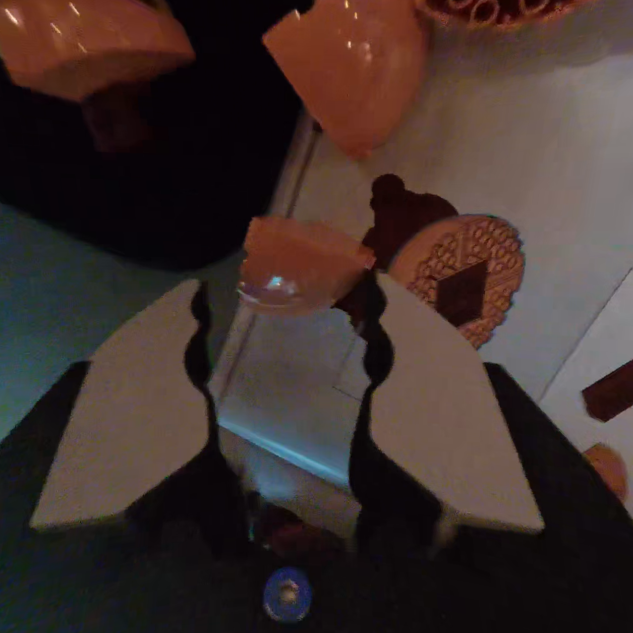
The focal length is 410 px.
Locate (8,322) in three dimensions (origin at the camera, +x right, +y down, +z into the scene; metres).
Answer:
(-0.161, 0.003, 0.201)

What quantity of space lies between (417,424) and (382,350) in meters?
0.025

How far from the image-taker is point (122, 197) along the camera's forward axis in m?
0.150

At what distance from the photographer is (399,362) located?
9.1 centimetres

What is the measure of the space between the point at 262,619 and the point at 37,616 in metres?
0.028

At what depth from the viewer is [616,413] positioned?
0.143 m

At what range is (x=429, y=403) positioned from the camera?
0.269 feet

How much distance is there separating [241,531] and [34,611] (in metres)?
0.168

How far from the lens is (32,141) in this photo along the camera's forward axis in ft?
0.495

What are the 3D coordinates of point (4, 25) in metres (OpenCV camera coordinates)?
(-0.081, -0.075, 0.099)

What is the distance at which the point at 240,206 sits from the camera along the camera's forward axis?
0.479 ft

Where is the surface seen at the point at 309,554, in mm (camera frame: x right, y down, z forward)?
(-4, 112, 193)

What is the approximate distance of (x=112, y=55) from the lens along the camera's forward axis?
104 millimetres

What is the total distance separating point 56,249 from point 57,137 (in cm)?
5.4

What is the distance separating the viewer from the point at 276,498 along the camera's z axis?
190mm

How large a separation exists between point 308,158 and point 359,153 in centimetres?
2.3

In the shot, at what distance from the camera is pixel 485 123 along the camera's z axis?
0.127m
